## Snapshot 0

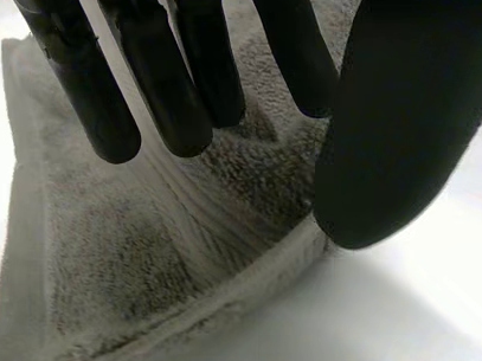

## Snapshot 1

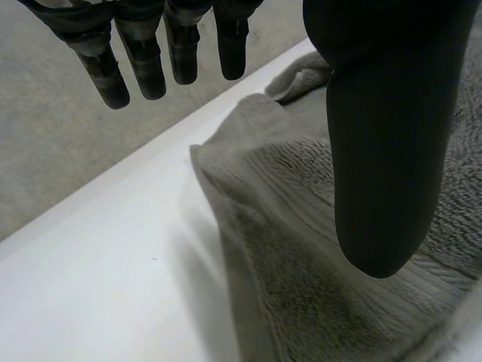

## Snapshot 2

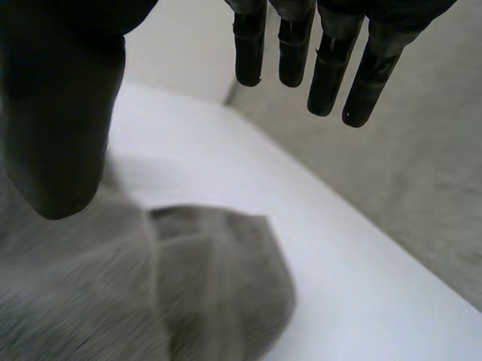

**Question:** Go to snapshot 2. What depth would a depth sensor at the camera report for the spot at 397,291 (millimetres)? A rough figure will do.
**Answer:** about 461 millimeters

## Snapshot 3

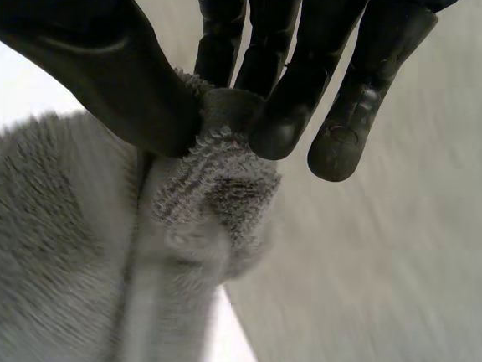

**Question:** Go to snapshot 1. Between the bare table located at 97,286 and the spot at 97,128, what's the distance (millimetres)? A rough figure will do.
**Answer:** about 451 millimeters

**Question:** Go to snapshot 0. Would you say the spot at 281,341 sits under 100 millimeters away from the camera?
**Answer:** no

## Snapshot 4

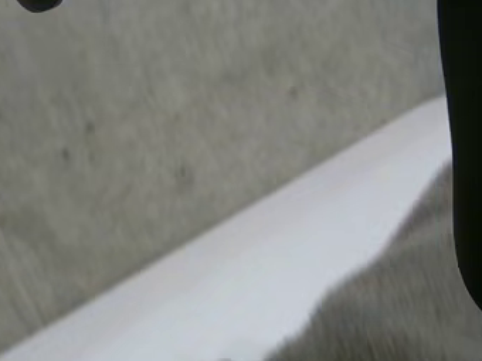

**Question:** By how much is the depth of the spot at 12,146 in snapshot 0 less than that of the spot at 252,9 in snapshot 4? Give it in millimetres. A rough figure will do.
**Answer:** 442 millimeters

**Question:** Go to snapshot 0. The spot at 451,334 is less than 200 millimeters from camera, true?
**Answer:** yes

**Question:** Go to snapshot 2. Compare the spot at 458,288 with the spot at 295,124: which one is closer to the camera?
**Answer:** the spot at 458,288

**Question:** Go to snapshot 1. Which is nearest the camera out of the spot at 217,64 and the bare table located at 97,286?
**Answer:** the bare table located at 97,286

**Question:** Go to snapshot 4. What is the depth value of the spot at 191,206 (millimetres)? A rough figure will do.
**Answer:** about 668 millimeters

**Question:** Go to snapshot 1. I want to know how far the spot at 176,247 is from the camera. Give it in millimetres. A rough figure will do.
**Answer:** about 266 millimeters

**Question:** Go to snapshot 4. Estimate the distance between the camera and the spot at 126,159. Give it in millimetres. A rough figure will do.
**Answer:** about 632 millimeters

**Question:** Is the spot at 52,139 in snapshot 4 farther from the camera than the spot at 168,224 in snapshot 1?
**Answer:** yes

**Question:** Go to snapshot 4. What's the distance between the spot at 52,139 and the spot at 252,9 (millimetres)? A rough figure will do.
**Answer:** about 313 millimeters

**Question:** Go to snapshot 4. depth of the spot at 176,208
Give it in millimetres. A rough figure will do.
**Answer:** about 658 millimeters

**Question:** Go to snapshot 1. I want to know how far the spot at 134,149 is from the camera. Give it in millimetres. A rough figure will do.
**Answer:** about 676 millimeters

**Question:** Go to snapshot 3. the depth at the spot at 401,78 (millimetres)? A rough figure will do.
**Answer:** about 537 millimeters

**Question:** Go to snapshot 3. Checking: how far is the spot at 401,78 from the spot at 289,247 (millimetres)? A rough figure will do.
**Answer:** about 334 millimeters

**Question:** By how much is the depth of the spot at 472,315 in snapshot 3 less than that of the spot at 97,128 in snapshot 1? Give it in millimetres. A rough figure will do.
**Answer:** 103 millimeters

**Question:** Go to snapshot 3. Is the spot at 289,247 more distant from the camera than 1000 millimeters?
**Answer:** no

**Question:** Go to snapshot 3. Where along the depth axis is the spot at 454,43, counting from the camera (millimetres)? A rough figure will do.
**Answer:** about 517 millimeters

